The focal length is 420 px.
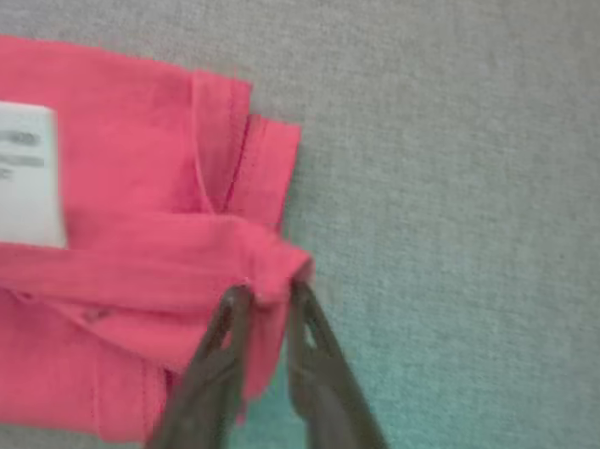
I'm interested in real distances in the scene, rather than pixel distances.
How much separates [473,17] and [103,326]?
17.2cm

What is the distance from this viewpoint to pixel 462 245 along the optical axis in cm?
14.0

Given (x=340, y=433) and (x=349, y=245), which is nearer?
(x=340, y=433)

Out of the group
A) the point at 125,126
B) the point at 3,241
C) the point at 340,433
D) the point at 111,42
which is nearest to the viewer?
the point at 340,433

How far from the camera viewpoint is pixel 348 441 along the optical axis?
0.059 m

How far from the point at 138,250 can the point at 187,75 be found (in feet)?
0.197

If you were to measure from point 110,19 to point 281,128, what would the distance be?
0.080 m

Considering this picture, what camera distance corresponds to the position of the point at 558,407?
0.416 ft

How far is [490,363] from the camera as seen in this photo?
0.129m

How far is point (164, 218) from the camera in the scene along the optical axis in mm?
105

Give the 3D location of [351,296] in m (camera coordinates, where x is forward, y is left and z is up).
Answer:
(0.130, -0.016, -0.023)

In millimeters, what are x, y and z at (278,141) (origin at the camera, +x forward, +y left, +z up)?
(130, 7, 25)

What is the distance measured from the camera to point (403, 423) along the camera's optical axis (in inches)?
4.76

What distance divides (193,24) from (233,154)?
6.3 cm

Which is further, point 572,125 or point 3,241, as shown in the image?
point 572,125

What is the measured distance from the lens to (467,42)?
167 millimetres

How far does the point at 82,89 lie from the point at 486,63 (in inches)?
5.58

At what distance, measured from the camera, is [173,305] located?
3.94 inches

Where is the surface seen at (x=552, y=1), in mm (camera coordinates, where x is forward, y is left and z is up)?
(181, -101, 89)

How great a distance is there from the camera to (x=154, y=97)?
129 millimetres

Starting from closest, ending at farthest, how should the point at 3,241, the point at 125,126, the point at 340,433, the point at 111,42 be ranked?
1. the point at 340,433
2. the point at 3,241
3. the point at 125,126
4. the point at 111,42

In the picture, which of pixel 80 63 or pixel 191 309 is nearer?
pixel 191 309

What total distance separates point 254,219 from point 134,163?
40 millimetres
